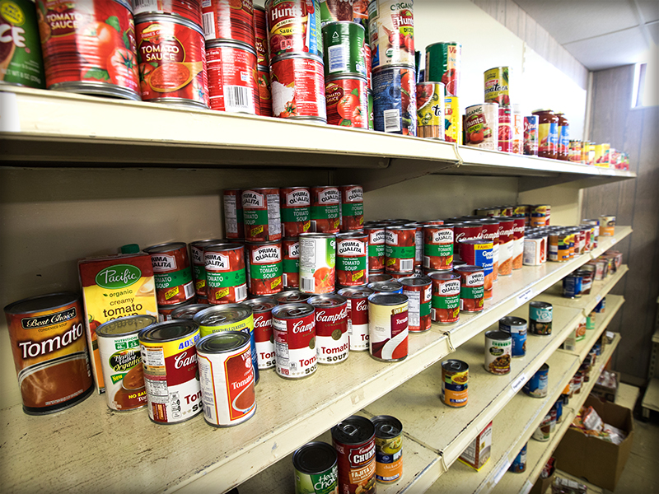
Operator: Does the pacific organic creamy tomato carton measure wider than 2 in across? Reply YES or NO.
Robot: YES.
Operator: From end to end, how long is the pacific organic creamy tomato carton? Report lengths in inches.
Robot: 7 in.
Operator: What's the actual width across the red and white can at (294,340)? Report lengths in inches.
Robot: 2 in.
